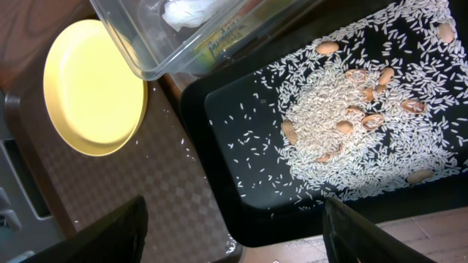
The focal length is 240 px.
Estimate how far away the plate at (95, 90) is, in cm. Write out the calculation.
Actual span ~ 17.8 cm
Edge pixels: (55, 42), (125, 142)
Span in pixels = sqrt((125 - 55)**2 + (142 - 42)**2) = 122 px
Distance = focal length * actual span / span in pixels = 240 * 17.8 / 122 = 35.0 cm
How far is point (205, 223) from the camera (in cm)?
30.9
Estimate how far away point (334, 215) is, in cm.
8.0
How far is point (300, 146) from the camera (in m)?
0.256
